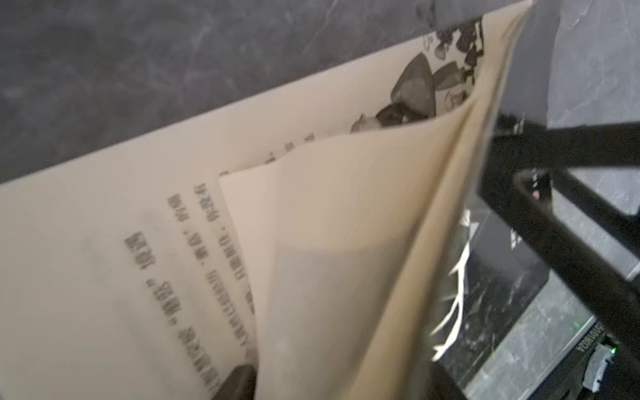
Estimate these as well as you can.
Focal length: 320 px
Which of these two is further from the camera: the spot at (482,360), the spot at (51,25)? the spot at (482,360)
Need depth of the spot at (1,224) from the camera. about 83 millimetres
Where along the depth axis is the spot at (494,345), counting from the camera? about 193 millimetres
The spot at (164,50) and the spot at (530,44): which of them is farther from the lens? the spot at (530,44)
